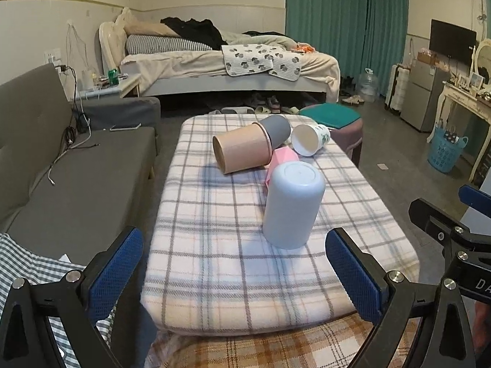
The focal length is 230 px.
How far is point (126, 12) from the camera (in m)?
1.840
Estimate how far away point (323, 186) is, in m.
0.247
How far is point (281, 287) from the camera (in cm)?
23.4
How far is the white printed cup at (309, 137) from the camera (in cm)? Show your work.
Actual span: about 7.1 cm
Opposite edges: (298, 124), (320, 149)
Span in the image = sqrt((320 - 298)^2 + (149 - 124)^2) = 33 px
Distance from the camera = focal length * actual span / span in the image = 230 * 7.1 / 33 = 49.5 cm
